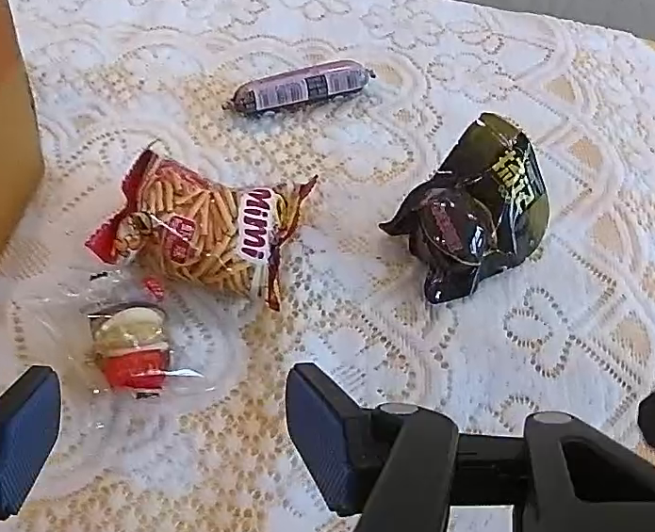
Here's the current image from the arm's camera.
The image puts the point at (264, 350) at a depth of 0.313 meters.
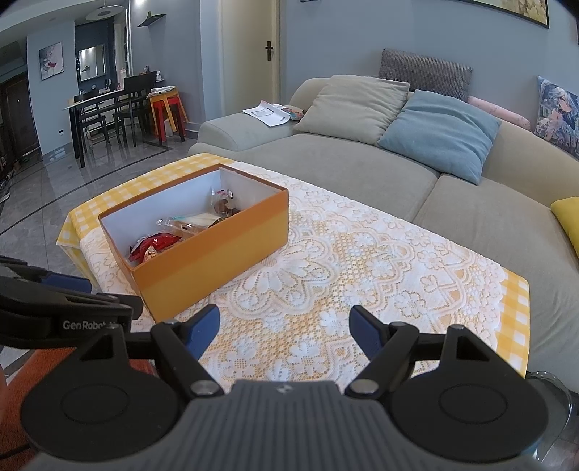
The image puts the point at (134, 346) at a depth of 0.075 meters.
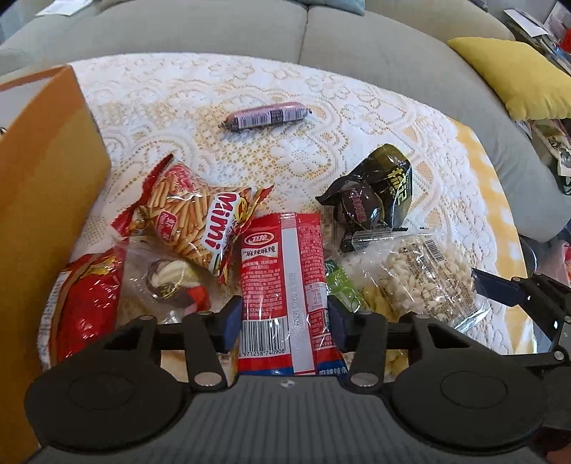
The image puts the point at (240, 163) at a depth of 0.231 meters.
